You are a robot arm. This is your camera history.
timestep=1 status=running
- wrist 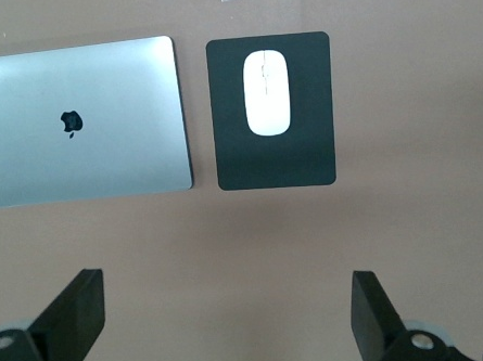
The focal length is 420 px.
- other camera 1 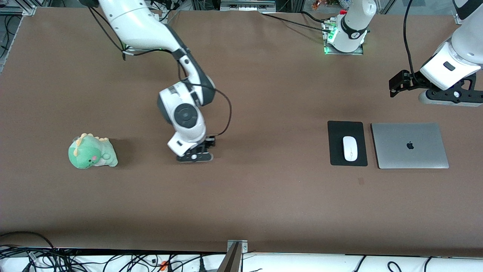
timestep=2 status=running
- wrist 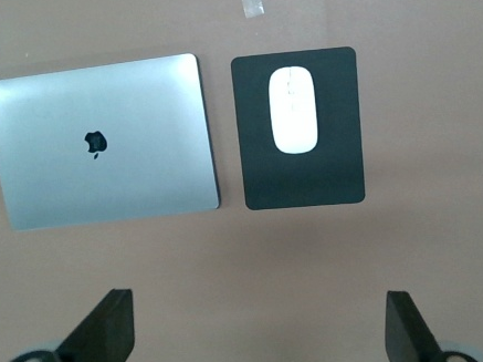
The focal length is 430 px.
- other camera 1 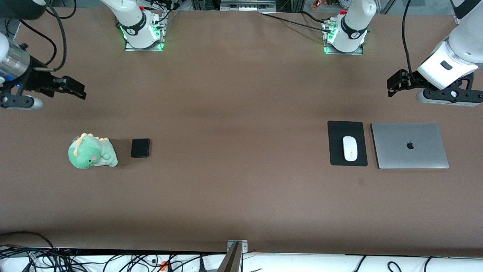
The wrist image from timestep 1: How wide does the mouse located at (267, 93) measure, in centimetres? about 6.0 cm
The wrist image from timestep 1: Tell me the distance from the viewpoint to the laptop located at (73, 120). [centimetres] about 57.5 cm
